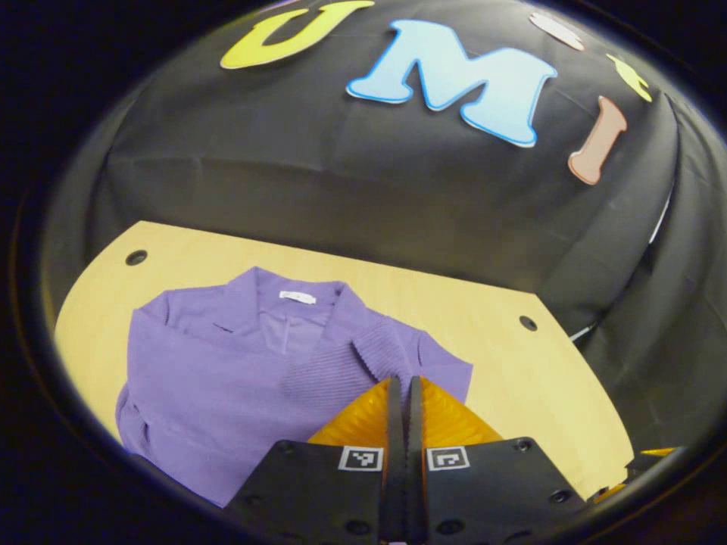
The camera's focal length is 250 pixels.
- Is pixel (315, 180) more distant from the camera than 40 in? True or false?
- False
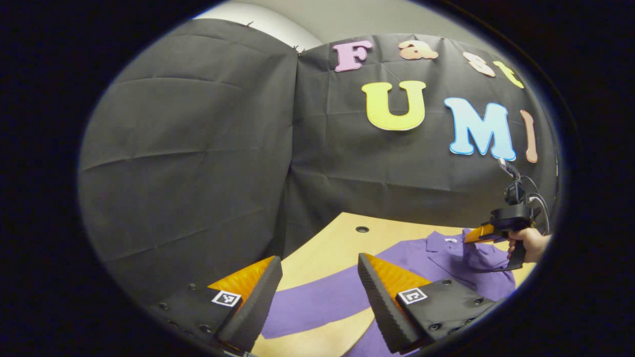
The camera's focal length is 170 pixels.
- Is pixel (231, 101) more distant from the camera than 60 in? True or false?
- False
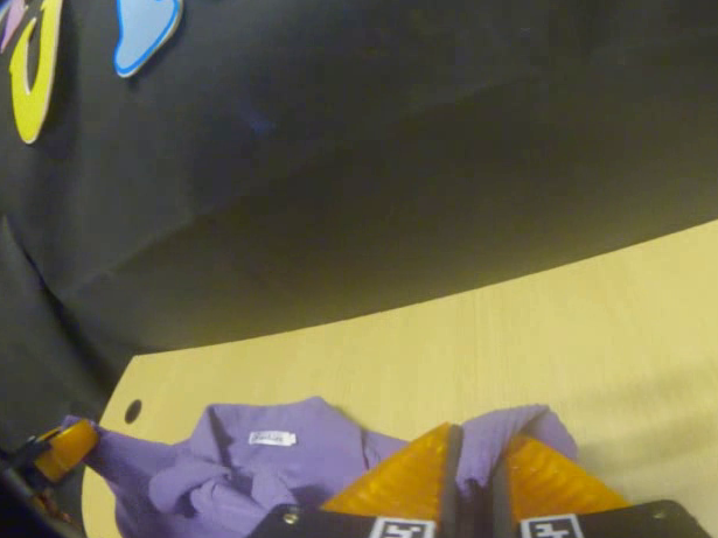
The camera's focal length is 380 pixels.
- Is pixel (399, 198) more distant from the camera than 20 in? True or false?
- False
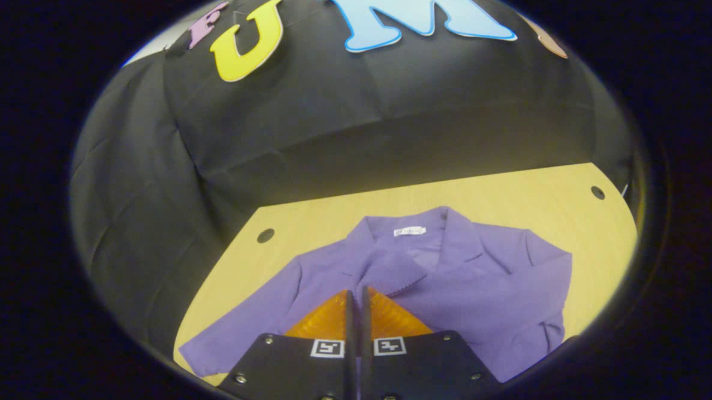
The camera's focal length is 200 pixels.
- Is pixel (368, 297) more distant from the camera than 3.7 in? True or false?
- True
